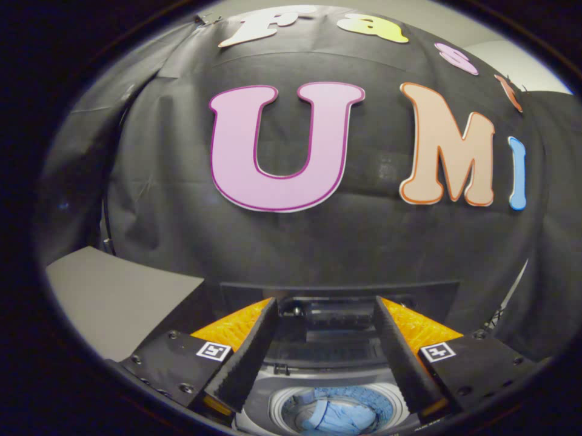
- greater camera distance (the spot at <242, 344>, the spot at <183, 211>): the spot at <183, 211>
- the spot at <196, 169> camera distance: 37.7 centimetres
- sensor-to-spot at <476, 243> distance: 34.6 centimetres
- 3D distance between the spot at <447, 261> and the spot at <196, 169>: 62.0 centimetres
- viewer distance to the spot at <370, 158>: 32.2 centimetres
